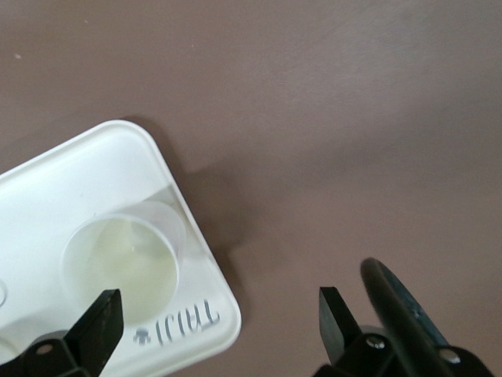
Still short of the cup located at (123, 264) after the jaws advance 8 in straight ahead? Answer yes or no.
No
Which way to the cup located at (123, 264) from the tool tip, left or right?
Left
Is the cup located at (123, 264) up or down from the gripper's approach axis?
Down
